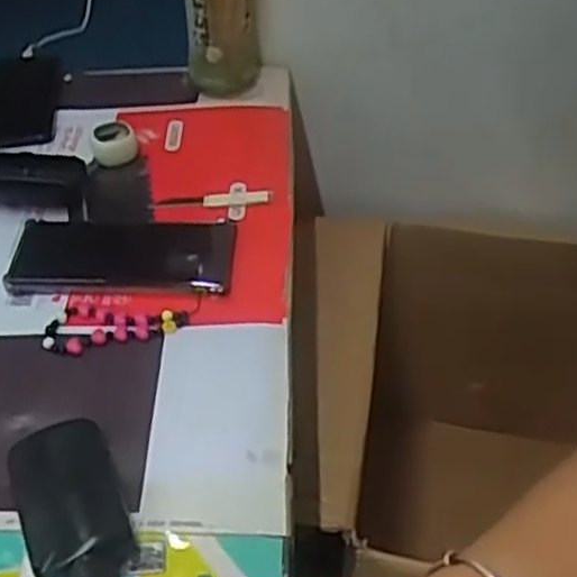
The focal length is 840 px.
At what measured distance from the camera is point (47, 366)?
0.546 metres

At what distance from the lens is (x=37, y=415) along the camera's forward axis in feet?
1.683

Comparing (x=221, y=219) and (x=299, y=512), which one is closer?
(x=299, y=512)

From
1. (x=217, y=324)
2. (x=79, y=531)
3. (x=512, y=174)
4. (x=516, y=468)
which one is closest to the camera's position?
(x=79, y=531)

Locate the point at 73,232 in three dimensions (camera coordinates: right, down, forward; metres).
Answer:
(-0.170, -0.044, 0.651)

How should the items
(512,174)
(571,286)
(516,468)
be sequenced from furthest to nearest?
1. (516,468)
2. (512,174)
3. (571,286)

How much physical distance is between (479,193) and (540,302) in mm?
146

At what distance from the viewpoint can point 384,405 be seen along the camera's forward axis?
1.013 metres

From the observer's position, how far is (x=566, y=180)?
3.151ft

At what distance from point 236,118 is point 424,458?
0.501 meters

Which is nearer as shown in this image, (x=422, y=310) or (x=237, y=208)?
(x=237, y=208)

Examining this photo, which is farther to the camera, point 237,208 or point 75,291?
point 237,208

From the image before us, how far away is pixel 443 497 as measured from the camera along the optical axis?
1060 millimetres

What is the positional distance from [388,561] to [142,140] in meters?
0.406

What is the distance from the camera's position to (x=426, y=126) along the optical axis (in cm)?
82.7

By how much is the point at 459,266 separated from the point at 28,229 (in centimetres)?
44.3

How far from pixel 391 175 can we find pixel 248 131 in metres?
0.200

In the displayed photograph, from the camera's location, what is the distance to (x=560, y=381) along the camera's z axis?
0.957 meters

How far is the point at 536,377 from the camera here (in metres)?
0.962

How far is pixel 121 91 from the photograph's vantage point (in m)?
0.788

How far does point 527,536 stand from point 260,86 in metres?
0.503

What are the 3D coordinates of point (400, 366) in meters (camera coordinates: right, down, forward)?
(0.128, 0.090, 0.980)

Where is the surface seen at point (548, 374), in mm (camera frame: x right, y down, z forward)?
(286, 95, 954)
